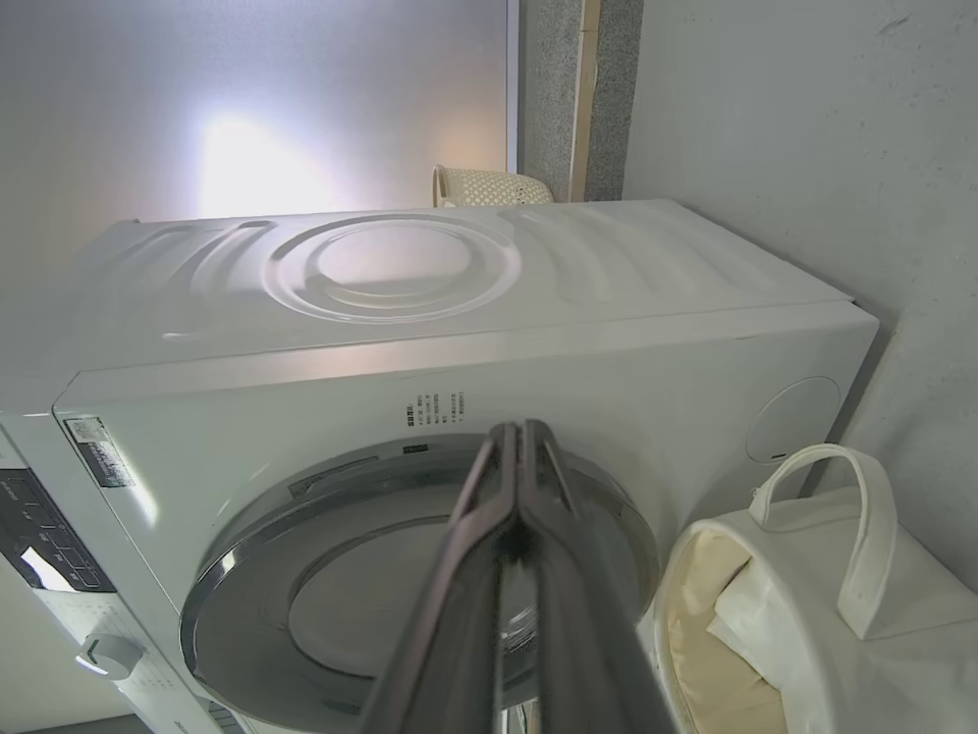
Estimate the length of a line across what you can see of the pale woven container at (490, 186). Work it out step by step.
True span ≈ 24.4 cm
Opposite edges: (433, 186), (545, 186)
Span in the image = 545 - 433 = 112 px
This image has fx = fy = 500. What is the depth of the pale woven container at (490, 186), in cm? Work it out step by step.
Depth = focal length · true span / span in the image = 500 · 24.4 / 112 = 108.9 cm
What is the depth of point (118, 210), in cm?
116.1
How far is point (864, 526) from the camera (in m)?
0.356
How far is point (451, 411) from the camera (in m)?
0.430
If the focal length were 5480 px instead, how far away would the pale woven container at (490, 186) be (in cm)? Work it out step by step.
Depth = focal length · true span / span in the image = 5480 · 24.4 / 112 = 1193.9 cm
